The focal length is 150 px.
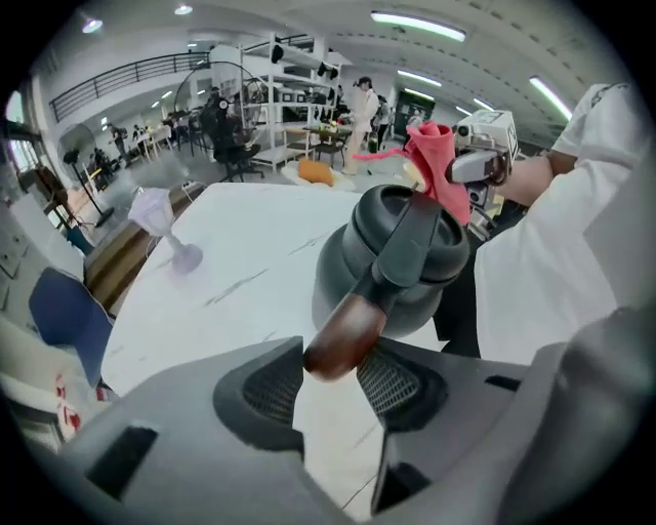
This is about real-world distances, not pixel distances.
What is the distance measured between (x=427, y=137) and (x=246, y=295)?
0.350 meters

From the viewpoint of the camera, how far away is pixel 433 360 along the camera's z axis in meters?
0.059

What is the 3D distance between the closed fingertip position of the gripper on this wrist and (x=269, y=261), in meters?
0.254

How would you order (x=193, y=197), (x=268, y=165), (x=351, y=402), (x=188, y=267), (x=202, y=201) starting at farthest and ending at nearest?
(x=268, y=165) > (x=193, y=197) > (x=202, y=201) > (x=188, y=267) > (x=351, y=402)

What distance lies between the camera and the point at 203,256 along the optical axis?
30.1cm

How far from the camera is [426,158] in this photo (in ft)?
0.435

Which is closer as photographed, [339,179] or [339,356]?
[339,356]

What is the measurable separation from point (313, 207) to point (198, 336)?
425 mm

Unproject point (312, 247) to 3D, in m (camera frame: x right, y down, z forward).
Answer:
(-0.037, -0.031, 0.358)

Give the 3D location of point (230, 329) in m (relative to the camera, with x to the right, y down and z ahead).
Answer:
(-0.167, 0.118, 0.227)

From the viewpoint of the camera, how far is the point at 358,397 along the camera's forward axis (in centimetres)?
19.2

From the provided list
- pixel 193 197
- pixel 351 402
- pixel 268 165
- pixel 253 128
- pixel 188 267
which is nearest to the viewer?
pixel 351 402

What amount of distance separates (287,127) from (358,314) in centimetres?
264.2

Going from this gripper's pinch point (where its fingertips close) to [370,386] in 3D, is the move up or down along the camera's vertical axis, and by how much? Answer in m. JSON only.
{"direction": "down", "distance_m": 0.023}

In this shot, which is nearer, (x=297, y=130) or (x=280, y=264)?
(x=280, y=264)

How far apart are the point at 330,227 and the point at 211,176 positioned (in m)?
2.429

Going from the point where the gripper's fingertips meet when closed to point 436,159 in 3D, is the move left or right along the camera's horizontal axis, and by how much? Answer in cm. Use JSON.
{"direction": "right", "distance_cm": 10.9}

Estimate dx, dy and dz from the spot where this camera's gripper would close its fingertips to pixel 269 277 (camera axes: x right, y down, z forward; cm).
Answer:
(-12.6, -2.0, 18.8)

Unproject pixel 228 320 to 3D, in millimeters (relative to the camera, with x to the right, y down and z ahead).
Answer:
(-176, 105, 235)

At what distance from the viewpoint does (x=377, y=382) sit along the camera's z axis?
0.236 feet

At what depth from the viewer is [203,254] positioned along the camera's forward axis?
304 millimetres

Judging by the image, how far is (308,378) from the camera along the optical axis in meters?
0.202

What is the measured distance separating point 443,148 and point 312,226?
0.329 m

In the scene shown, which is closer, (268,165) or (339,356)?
(339,356)

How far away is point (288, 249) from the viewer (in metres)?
0.346

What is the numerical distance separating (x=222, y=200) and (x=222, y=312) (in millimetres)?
381

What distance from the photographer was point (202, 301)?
9.58 inches
